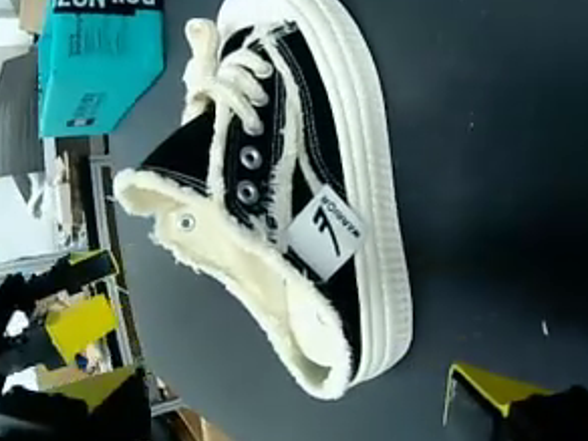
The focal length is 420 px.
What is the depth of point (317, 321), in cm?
21.4
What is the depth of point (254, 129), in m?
0.202
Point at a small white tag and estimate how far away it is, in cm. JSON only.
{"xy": [325, 230], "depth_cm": 20.9}
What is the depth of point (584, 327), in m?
0.146
